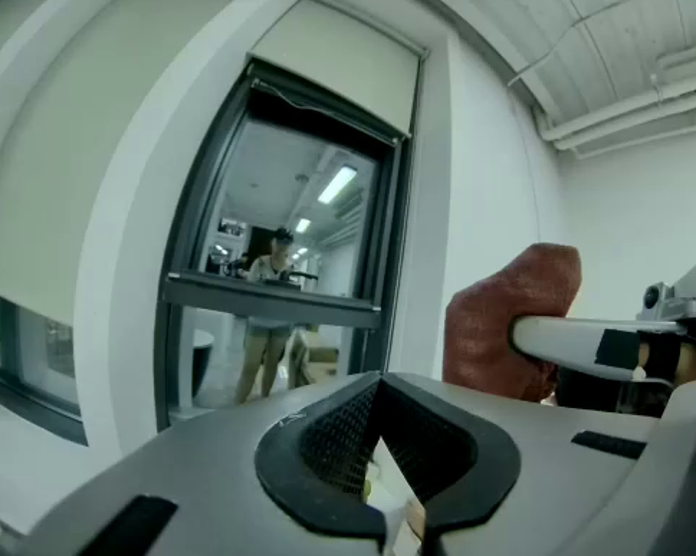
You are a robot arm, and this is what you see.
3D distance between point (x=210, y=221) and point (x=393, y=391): 93 centimeters.
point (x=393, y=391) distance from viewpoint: 9 centimeters.
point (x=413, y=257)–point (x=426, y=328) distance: 26 centimeters.
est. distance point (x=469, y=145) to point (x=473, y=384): 90 centimeters.
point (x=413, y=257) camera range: 76 centimeters.
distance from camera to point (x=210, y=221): 78 centimeters.
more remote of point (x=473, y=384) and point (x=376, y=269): Point (x=376, y=269).
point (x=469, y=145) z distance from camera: 68 centimeters.
